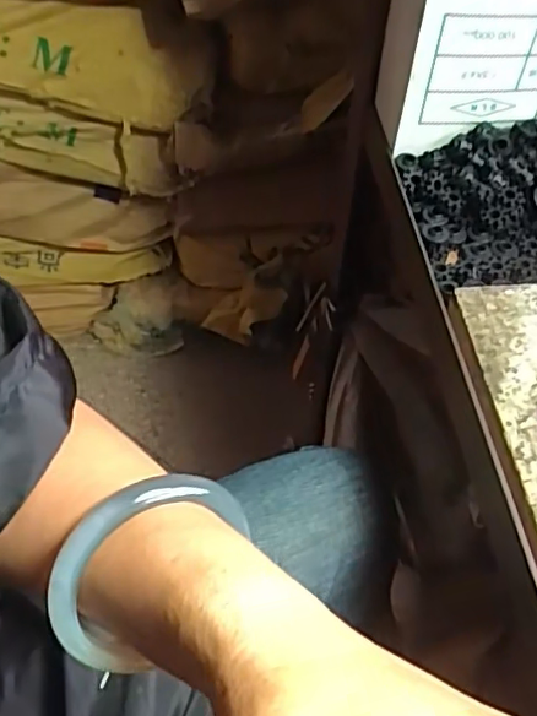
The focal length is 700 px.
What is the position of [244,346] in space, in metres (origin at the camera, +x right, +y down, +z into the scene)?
(-0.044, -0.022, 1.340)

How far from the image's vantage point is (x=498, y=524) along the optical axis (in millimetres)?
859

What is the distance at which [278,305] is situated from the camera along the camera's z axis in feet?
4.062

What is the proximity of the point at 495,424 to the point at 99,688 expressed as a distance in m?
0.258

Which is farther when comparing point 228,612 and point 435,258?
point 435,258

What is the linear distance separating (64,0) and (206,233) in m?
0.442

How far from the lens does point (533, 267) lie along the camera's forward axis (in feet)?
1.505

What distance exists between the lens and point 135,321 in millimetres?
1374

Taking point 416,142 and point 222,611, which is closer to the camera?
point 222,611

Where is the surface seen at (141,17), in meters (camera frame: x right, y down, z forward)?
(-0.173, -0.470, 0.983)

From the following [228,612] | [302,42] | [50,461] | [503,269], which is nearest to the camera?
[228,612]

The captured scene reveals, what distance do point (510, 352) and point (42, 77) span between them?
83.6 cm

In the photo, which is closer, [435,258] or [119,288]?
[435,258]

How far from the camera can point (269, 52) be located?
3.170ft

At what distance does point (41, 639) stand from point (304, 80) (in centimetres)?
83.4

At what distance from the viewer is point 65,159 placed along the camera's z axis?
1107 millimetres

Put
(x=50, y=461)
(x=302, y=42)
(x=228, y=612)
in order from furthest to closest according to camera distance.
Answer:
(x=302, y=42) → (x=50, y=461) → (x=228, y=612)

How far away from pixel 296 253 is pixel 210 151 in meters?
0.289

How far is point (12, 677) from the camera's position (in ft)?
1.326

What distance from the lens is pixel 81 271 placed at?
4.412 ft

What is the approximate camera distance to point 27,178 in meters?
1.175

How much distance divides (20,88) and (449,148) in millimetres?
720

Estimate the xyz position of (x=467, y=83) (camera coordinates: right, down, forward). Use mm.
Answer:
(138, -189, 474)
